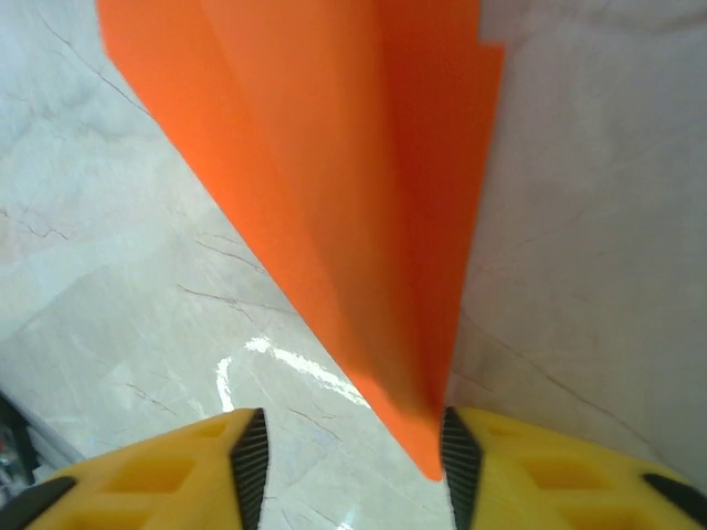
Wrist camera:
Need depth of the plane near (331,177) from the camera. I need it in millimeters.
90 mm
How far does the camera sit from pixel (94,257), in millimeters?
162 mm
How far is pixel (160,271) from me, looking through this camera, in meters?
0.140 m
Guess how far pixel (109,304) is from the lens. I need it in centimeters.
16.9 cm
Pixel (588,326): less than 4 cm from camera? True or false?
false
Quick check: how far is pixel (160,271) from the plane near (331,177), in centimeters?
7.9 cm
